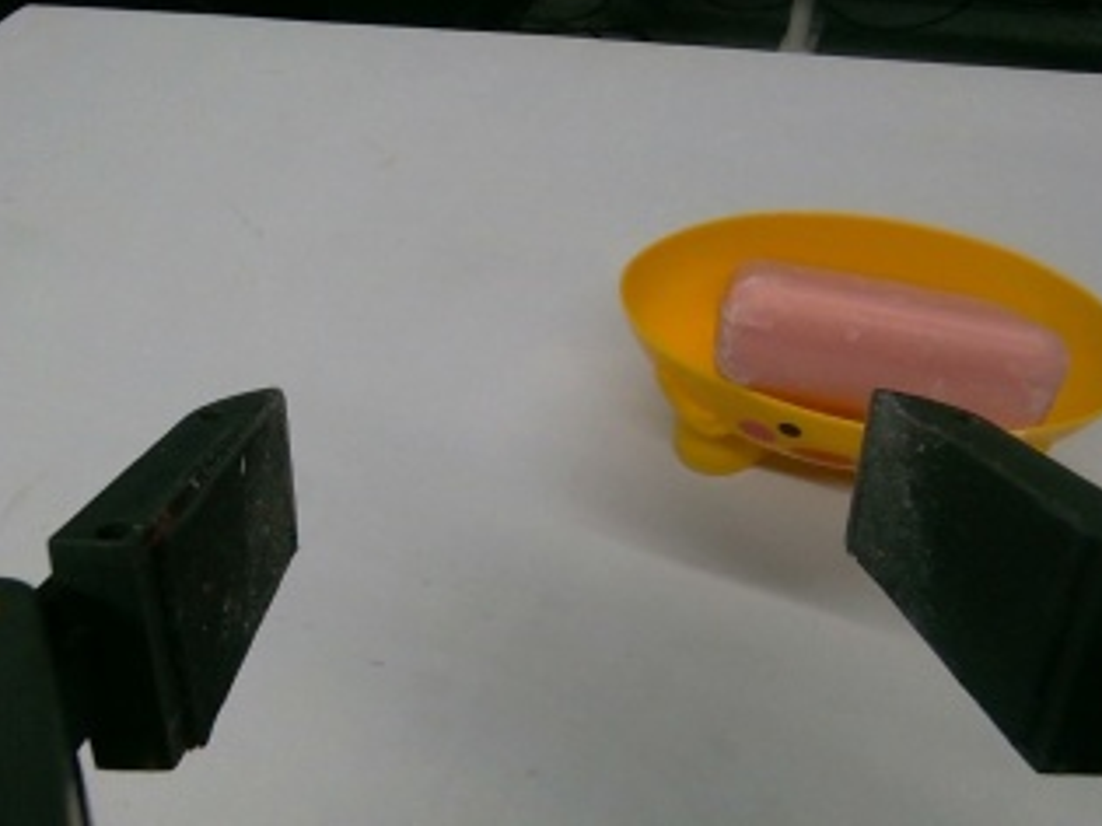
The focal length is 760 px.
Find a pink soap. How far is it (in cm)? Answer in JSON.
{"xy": [834, 337], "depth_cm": 17.7}
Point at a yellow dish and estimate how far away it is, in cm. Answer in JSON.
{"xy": [736, 421], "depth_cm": 20.1}
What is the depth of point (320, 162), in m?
0.374
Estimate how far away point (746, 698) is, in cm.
19.9
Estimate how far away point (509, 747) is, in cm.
20.1
